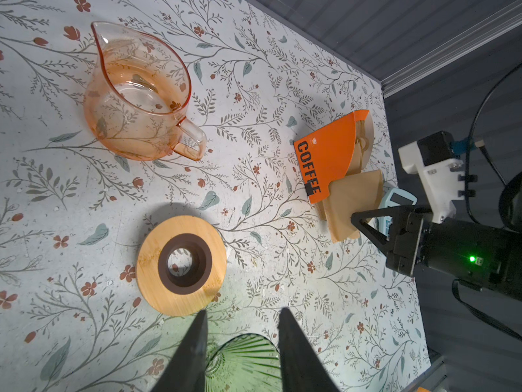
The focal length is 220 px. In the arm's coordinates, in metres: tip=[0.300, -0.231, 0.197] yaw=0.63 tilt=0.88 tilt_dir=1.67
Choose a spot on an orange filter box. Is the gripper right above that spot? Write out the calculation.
Orange filter box: at (324, 150)
Where the gripper would land: (159, 287)
Offset right in the picture ≈ 0.231 m
Offset up in the picture ≈ 0.182 m
Picture right, in the arm's axes = (cos(yaw), sin(yaw)) = (cos(0.63), sin(0.63)) = (0.808, 0.589)
Picture up, in the arm's axes = (-sin(yaw), cos(yaw)) = (-0.589, 0.808)
Move = offset right × picture right + offset up × picture up = 0.231 × (0.808, 0.589) + 0.182 × (-0.589, 0.808) = (0.079, 0.283) m
New position = tip + move = (0.300, -0.231) + (0.079, 0.283) = (0.379, 0.052) m
Distance to move = √(0.079² + 0.283²) = 0.294 m
Lined up (within 0.02 m)? 0.294 ≥ 0.02, so no
